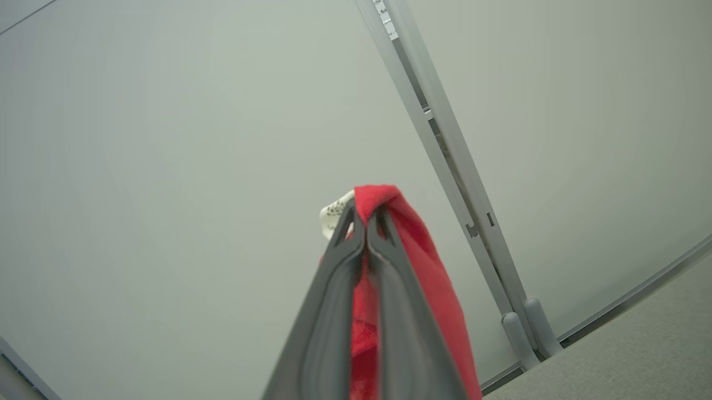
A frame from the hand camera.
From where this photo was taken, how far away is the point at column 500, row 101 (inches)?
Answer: 21.7
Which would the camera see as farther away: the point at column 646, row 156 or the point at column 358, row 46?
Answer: point at column 646, row 156
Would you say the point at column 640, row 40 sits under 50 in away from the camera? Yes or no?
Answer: Yes
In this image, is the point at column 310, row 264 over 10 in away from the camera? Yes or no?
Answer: Yes
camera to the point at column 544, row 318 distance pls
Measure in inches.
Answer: 25.2
